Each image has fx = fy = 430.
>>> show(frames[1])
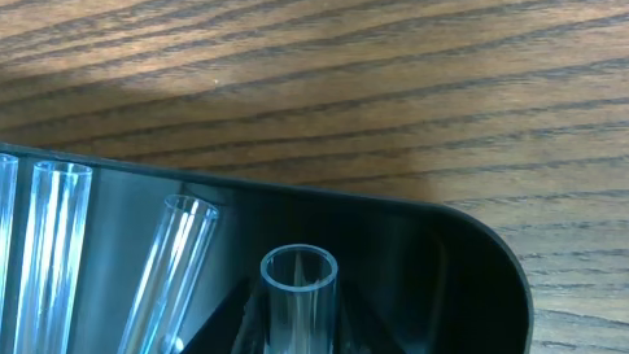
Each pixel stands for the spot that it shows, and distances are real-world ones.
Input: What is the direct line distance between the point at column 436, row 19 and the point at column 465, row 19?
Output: 0.8 centimeters
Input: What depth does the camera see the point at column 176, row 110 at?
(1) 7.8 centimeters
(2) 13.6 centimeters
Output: (2) 13.6 centimeters
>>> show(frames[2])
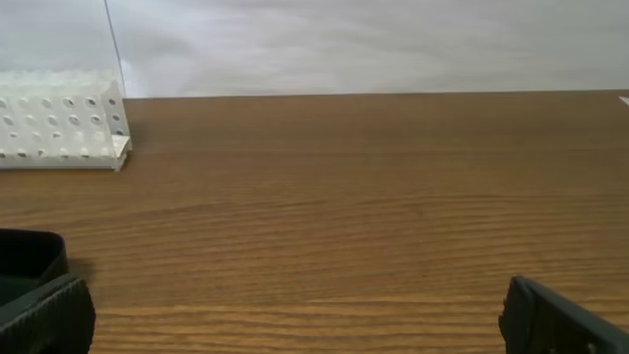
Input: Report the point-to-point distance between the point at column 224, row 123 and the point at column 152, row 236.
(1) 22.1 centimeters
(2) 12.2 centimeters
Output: (1) 22.1 centimeters
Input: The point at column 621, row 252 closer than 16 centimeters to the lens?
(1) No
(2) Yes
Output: (1) No
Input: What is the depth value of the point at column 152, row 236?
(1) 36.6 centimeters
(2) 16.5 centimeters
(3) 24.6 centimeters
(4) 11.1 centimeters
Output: (1) 36.6 centimeters
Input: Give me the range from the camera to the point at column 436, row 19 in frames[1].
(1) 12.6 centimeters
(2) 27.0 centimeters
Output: (1) 12.6 centimeters
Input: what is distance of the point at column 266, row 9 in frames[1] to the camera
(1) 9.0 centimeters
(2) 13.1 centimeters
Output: (2) 13.1 centimeters
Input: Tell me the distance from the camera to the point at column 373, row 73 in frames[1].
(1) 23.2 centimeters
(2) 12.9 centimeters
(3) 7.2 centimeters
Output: (2) 12.9 centimeters
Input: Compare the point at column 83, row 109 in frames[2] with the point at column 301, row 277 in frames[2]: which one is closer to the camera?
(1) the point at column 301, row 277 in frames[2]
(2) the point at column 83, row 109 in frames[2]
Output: (1) the point at column 301, row 277 in frames[2]
